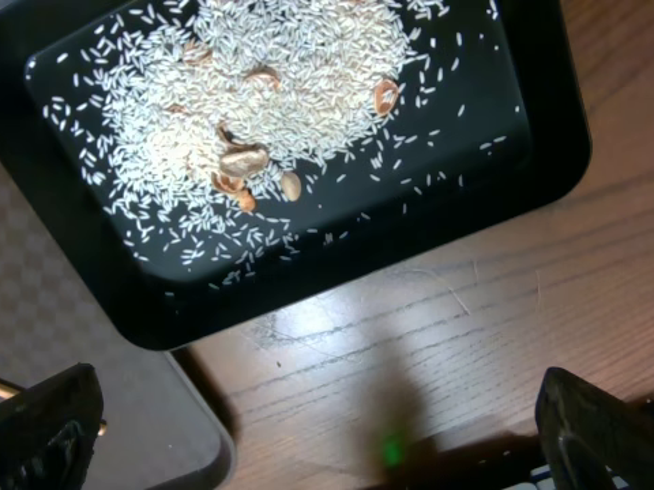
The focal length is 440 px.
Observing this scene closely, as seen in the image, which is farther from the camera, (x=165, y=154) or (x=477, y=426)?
(x=477, y=426)

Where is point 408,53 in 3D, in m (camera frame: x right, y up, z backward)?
(0.043, 0.101, -0.234)

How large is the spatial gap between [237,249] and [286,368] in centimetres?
9.6

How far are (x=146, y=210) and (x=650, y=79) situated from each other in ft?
0.970

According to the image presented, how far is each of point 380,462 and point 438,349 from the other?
0.112 m

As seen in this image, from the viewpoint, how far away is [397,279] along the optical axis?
0.946 feet

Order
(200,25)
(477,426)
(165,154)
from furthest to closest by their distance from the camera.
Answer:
(477,426) → (165,154) → (200,25)

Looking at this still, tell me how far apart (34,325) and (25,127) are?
13.8 cm

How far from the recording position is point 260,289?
275 mm

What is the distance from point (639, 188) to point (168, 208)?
0.929 ft

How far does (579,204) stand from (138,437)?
0.348 m

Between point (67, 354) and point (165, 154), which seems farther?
point (67, 354)

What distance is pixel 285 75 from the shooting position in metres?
0.236

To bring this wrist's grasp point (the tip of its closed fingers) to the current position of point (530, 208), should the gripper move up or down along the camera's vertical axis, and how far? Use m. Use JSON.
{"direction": "up", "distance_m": 0.053}

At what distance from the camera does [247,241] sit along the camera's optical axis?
274 millimetres

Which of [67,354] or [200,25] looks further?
[67,354]

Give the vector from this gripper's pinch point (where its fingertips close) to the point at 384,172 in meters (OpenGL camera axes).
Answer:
(0.037, 0.077, -0.164)

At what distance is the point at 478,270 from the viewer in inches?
11.28

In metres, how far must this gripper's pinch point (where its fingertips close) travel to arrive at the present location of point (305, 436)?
0.267

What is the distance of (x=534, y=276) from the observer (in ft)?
0.947

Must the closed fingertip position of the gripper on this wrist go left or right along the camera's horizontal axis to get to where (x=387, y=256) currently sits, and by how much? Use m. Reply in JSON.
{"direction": "right", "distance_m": 0.038}

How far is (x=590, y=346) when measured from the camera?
31.0 centimetres

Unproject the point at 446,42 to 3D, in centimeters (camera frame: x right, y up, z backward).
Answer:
(6.3, 10.6, -23.3)

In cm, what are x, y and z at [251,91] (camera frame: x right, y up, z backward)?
(-4.1, 8.3, -23.9)

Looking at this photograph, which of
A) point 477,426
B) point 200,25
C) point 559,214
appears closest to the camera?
point 200,25

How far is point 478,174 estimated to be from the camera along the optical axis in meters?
0.260

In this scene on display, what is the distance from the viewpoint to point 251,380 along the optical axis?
0.317m
